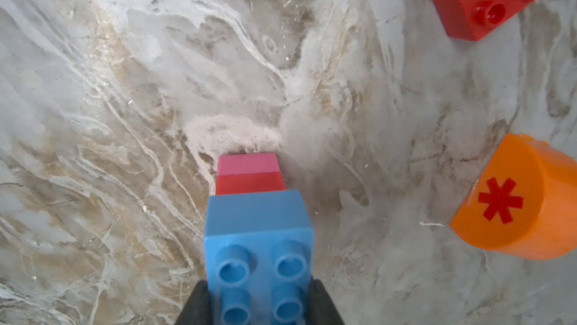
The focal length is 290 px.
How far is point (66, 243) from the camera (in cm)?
17.6
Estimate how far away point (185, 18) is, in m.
0.13
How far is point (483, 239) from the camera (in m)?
0.16
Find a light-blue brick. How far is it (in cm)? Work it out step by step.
Pixel: (259, 234)
Endpoints: (210, 293), (308, 287)
Apparent span = √((308 − 210)² + (293 − 287)²) = 98 px
True span ≈ 3.0 cm
Distance from the camera = focal length × true span / apparent span = 290 × 3.0 / 98 = 8.9 cm
